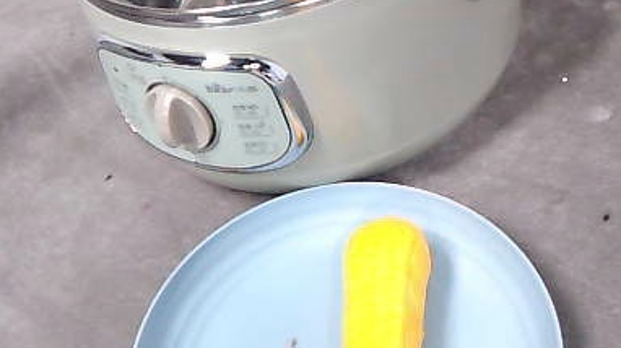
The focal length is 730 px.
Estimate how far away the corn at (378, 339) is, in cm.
32.8
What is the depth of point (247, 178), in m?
0.397
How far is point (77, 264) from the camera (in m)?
0.438
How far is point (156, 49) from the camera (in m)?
0.346
